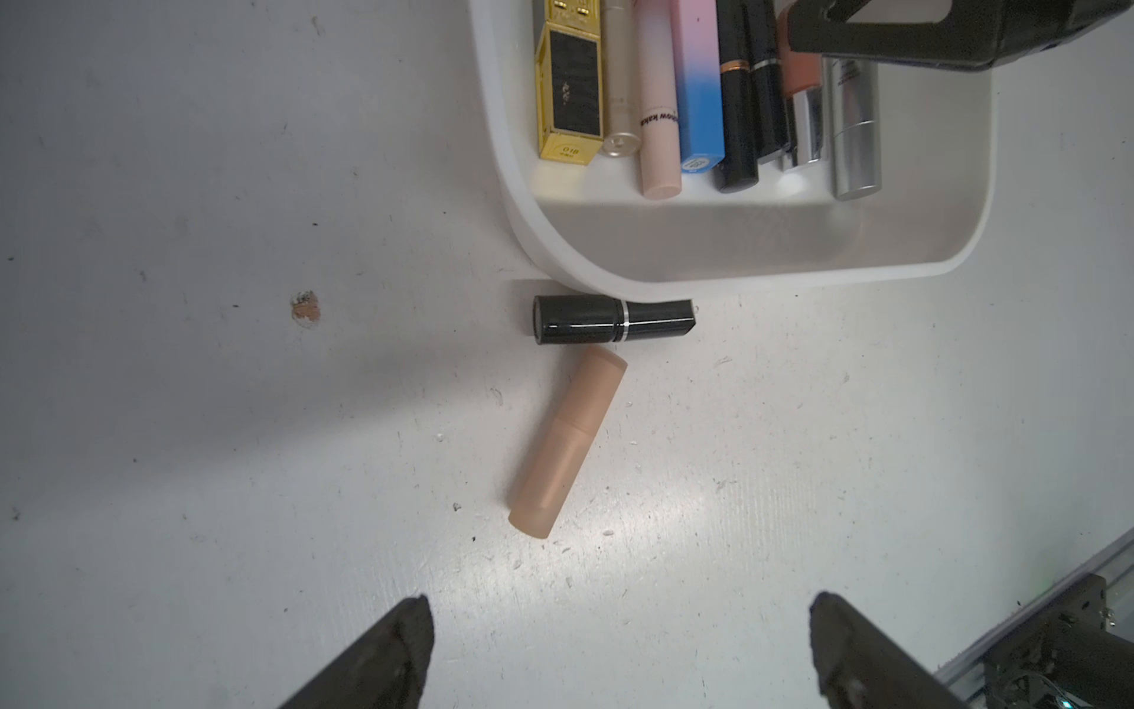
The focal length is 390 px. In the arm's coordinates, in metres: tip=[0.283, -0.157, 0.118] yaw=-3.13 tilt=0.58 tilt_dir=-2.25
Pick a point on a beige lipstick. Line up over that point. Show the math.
Beige lipstick: pixel (568, 441)
Where the gripper would land: (521, 490)
Offset right in the picture ≈ 0.021 m
Offset up in the picture ≈ 0.021 m
Picture right, in the arm's axes = (cos(yaw), sin(yaw)) = (cos(-3.13), sin(-3.13)) = (-1.000, -0.012)
Picture up, in the arm's axes = (-sin(yaw), cos(yaw)) = (0.012, -1.000)
Move = offset right · picture right + offset up · picture up = 0.021 · (-1.000, -0.012) + 0.021 · (0.012, -1.000) = (-0.021, -0.021) m
Target = tip + move = (0.283, -0.157) + (-0.021, -0.021) = (0.262, -0.178) m
Length of the move = √((-0.021)² + (-0.021)²) = 0.030 m
Lined up before the move (within 0.02 m)? 0.030 ≥ 0.02, so no
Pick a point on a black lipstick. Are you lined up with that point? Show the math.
Black lipstick: pixel (613, 317)
Where the gripper would land: (521, 490)
Offset right in the picture ≈ 0.040 m
Offset up in the picture ≈ 0.075 m
Picture right, in the arm's axes = (cos(yaw), sin(yaw)) = (cos(-3.13), sin(-3.13)) = (-1.000, -0.012)
Picture up, in the arm's axes = (-sin(yaw), cos(yaw)) = (0.012, -1.000)
Move = offset right · picture right + offset up · picture up = 0.040 · (-1.000, -0.012) + 0.075 · (0.012, -1.000) = (-0.039, -0.075) m
Target = tip + move = (0.283, -0.157) + (-0.039, -0.075) = (0.244, -0.232) m
Length of the move = √((-0.039)² + (-0.075)²) = 0.085 m
Lined up (within 0.02 m)? 0.085 ≥ 0.02, so no
